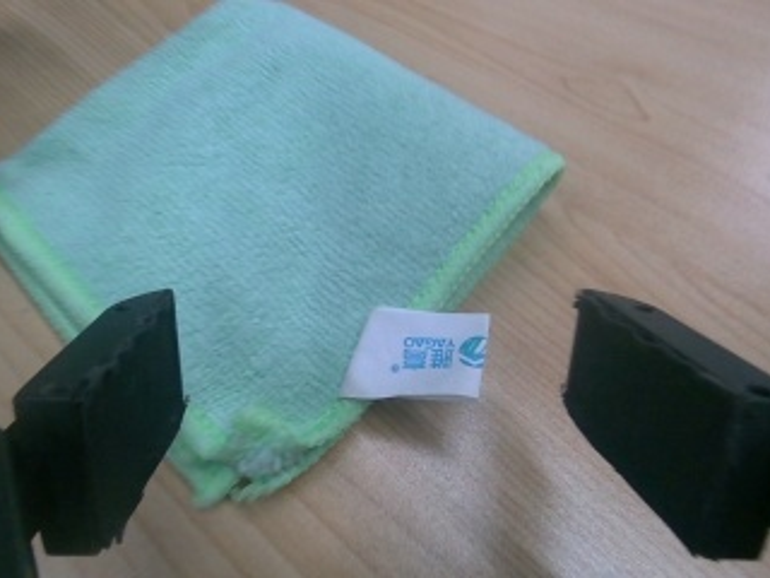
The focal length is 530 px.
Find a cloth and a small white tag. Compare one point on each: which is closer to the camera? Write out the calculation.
Cloth: at (268, 177), depth ≈ 14.5 cm
Small white tag: at (419, 355), depth ≈ 11.6 cm
Depths: 11.6 < 14.5
Answer: small white tag
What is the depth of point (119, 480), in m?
0.069
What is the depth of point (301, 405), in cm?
12.1
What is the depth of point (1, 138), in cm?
19.0
